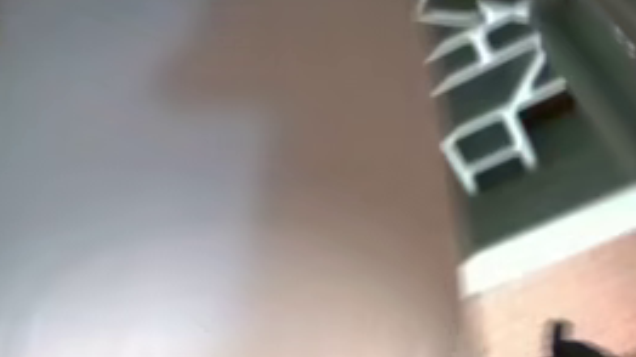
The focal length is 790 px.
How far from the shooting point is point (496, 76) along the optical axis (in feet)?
0.617

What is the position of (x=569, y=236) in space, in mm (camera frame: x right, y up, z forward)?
(62, -14, 210)

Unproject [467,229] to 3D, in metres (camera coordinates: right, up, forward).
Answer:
(0.038, -0.013, 0.215)

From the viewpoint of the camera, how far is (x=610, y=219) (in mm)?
207

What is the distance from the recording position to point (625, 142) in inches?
5.88

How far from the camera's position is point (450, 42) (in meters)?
0.178

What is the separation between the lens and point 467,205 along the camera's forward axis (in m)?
0.216

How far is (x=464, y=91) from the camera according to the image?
0.190 metres

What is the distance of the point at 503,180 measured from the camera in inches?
8.42

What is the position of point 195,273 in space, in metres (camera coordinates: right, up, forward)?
(-0.014, -0.011, 0.090)

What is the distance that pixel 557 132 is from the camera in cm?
21.2

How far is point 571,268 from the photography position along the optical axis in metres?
0.268
